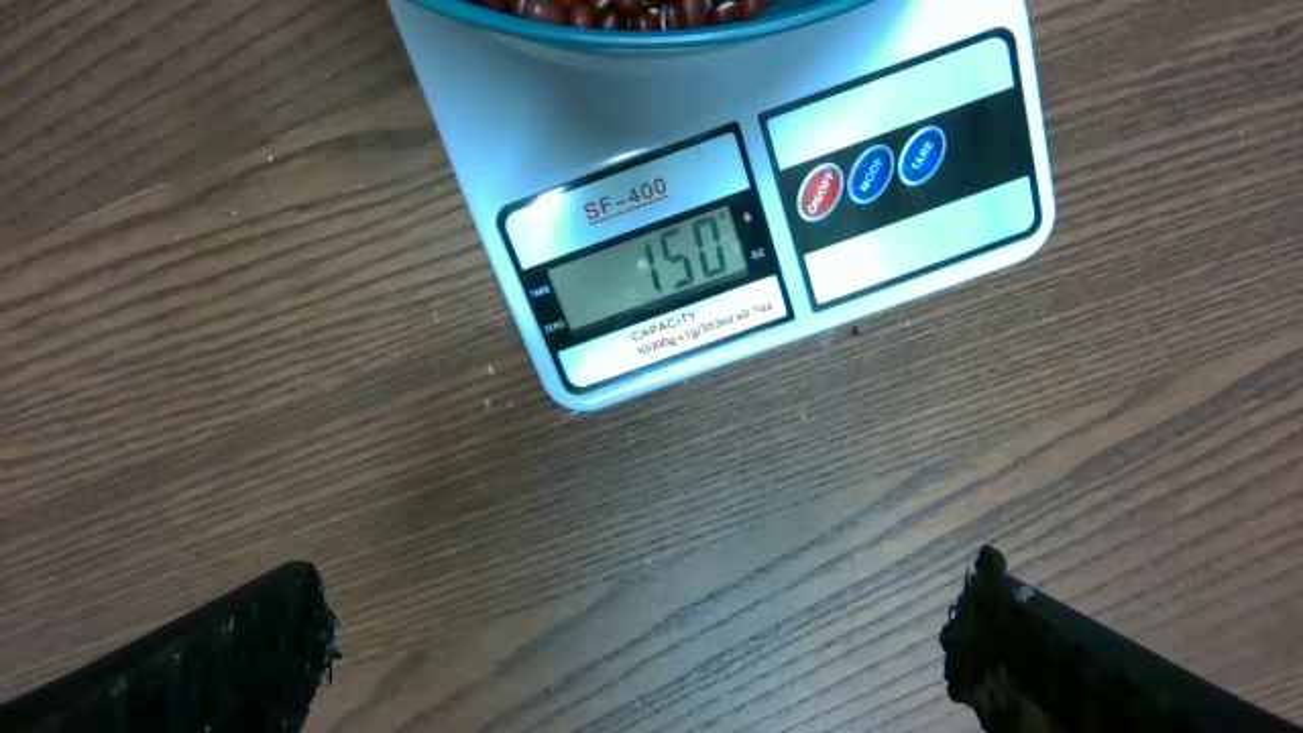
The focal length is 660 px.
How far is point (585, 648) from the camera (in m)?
0.223
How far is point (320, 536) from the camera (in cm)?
21.3
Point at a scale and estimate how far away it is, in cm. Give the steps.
Pixel: (729, 194)
Opposite edges: (467, 204), (1053, 204)
Apparent span = 1053 − 467 = 586 px
Real span ≈ 16.0 cm
Distance = focal length × real span ÷ apparent span = 660 × 16.0 ÷ 586 = 18.0 cm
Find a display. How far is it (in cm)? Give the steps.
Pixel: (681, 257)
Opposite edges: (559, 302), (738, 238)
Apparent span = √((738 − 559)² + (302 − 238)²) = 190 px
Real span ≈ 5.2 cm
Distance = focal length × real span ÷ apparent span = 660 × 5.2 ÷ 190 = 18.1 cm
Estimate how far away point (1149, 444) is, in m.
0.213
